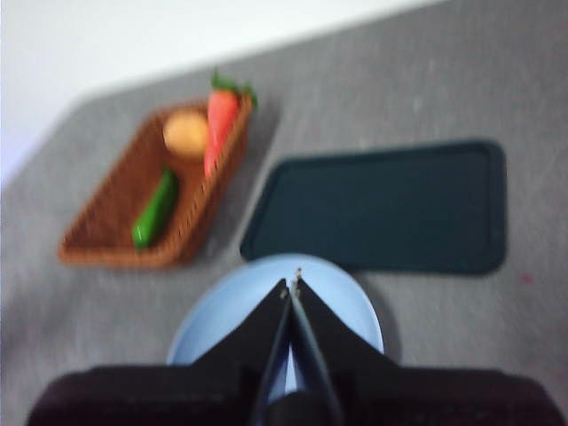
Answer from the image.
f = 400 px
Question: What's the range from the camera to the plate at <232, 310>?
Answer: 41.5 centimeters

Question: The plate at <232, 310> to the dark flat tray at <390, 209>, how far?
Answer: 19.5 centimeters

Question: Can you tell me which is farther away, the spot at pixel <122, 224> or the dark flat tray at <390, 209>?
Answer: The spot at pixel <122, 224>

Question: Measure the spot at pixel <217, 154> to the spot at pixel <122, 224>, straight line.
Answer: 17.9 centimeters

